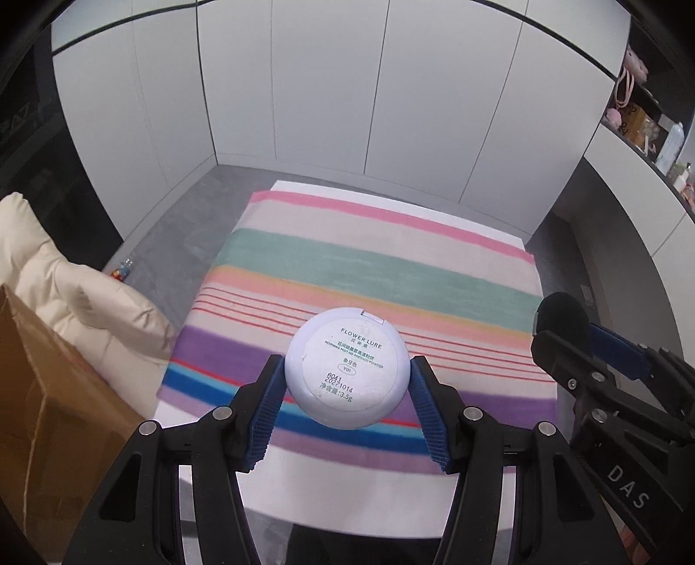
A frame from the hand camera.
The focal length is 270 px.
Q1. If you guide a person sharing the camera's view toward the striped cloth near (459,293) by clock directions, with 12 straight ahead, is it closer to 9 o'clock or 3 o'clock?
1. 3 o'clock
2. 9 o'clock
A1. 1

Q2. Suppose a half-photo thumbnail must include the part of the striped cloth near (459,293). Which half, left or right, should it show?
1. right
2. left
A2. 1

